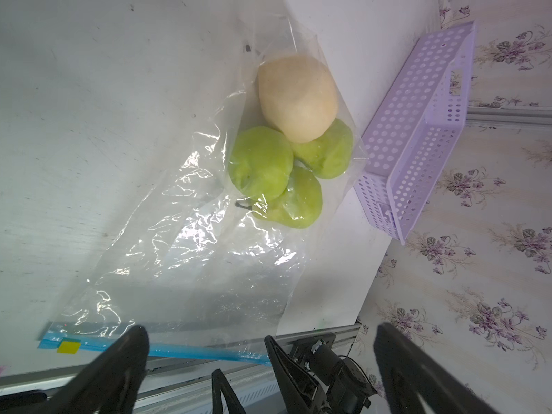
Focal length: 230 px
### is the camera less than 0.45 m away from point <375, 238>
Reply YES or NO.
NO

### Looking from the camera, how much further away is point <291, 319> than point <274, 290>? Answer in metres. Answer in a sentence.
From the camera, point <291, 319> is more distant than point <274, 290> by 0.075 m.

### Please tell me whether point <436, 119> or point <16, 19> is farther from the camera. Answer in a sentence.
Measured from the camera, the farther of point <436, 119> and point <16, 19> is point <436, 119>.

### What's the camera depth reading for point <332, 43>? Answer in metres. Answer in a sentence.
Seen from the camera, point <332, 43> lies at a depth of 0.309 m.

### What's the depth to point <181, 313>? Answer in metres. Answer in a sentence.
From where the picture was taken, point <181, 313> is about 0.273 m away.

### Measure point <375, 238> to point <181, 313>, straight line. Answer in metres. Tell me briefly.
Straight-line distance, point <375, 238> to point <181, 313>: 0.547 m.

